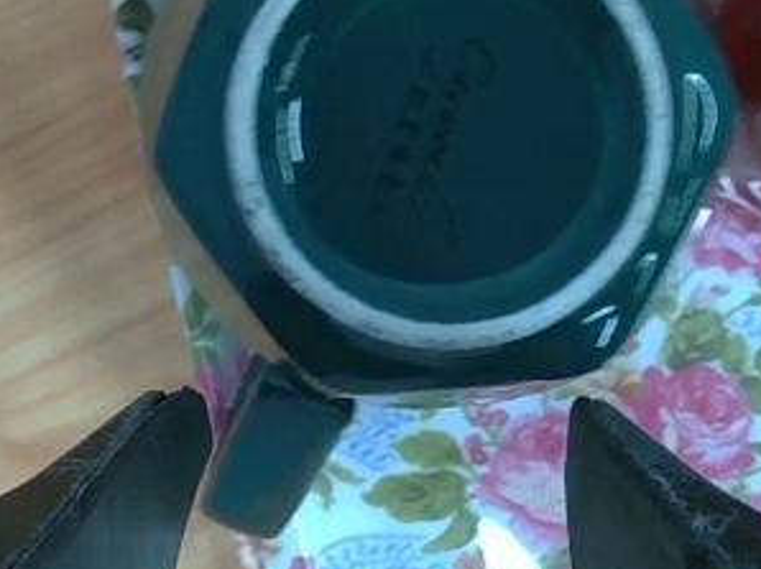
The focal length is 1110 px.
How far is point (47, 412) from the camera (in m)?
0.236
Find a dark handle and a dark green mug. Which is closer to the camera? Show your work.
Dark handle: at (292, 419), depth: about 16.5 cm
Dark green mug: at (440, 103), depth: about 11.5 cm
Comparison: 11.5 < 16.5
Closer to the camera: dark green mug
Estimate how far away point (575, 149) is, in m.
0.115
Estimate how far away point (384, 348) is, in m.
0.120
